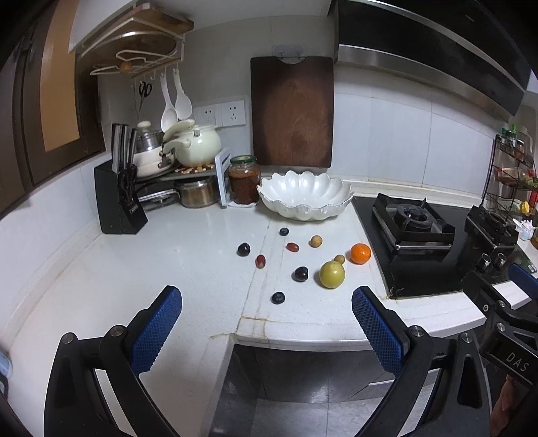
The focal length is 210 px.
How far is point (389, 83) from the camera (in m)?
0.476
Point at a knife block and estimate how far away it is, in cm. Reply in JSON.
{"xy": [117, 198], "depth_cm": 46.6}
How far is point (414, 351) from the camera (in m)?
0.051
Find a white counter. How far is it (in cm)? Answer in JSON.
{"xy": [188, 242], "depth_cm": 49.4}
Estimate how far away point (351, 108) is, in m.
0.562
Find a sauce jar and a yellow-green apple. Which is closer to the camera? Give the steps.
Sauce jar: at (244, 184), depth ≈ 60.7 cm
Yellow-green apple: at (332, 275), depth ≈ 33.3 cm
Compare the depths: 33.3 < 60.7
Closer to the camera: yellow-green apple
